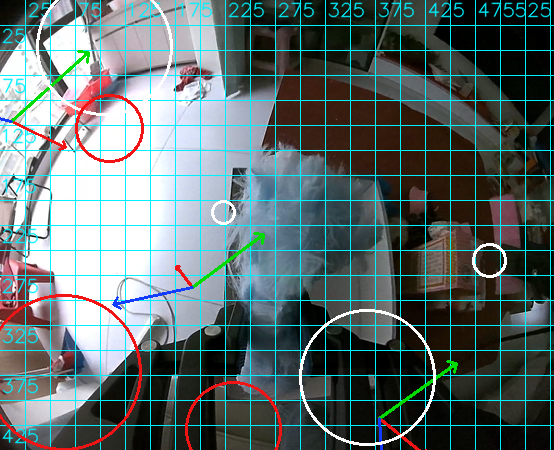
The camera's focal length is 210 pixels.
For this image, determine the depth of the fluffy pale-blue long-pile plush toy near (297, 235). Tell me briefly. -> I'd say 90mm.
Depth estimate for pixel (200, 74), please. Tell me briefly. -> Its depth is about 1249mm.
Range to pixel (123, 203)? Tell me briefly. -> Around 953mm.
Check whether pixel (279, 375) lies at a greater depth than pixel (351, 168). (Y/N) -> N
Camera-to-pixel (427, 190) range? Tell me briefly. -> Somewhere near 403mm.
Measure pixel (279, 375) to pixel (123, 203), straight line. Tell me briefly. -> Best guess: 1216mm.
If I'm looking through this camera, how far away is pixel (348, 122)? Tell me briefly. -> Estimated at 447mm.
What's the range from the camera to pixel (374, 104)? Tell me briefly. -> Its depth is about 484mm.
